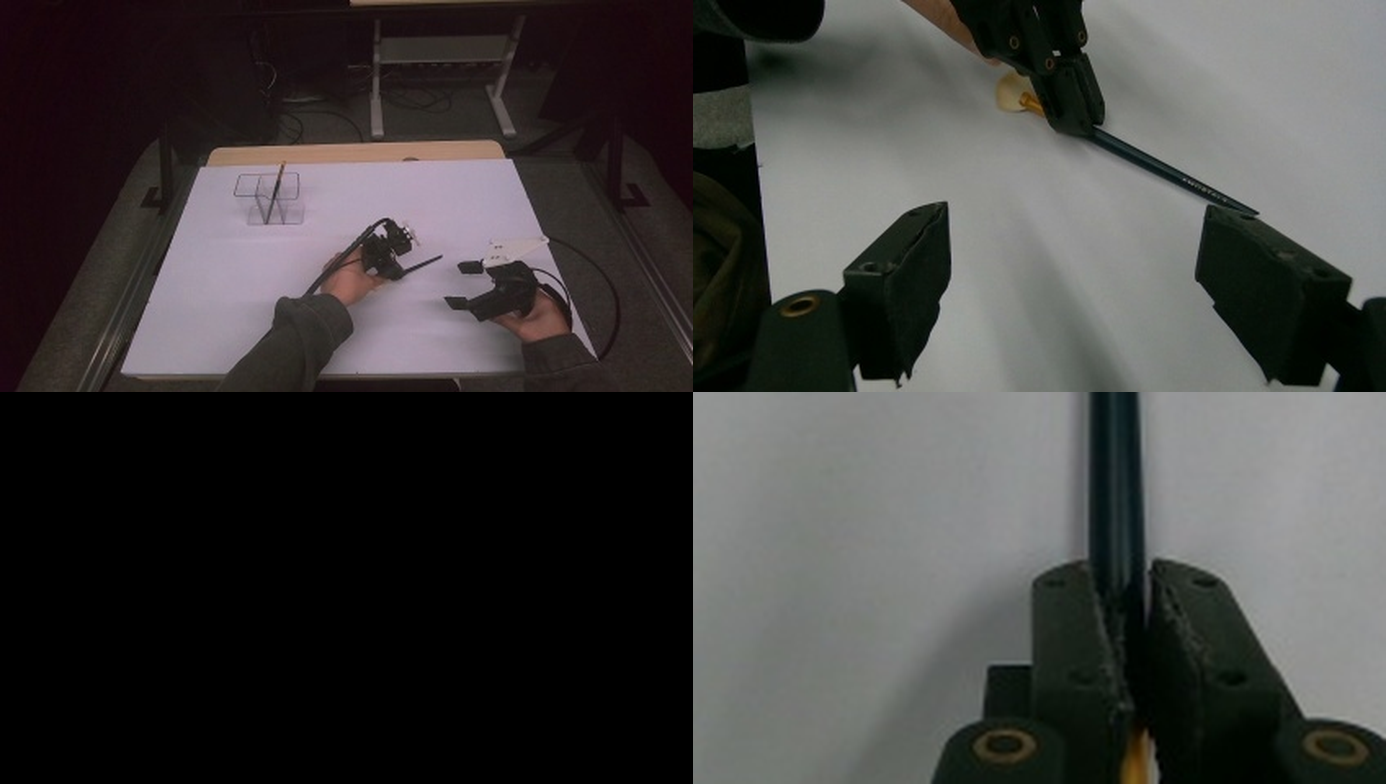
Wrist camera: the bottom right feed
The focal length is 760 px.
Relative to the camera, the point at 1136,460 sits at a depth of 10.9 centimeters.
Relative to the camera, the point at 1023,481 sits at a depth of 11.3 centimeters.
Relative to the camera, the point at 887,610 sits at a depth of 11.1 centimeters.
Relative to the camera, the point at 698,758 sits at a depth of 10.8 centimeters.
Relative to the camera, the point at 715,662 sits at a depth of 10.9 centimeters.
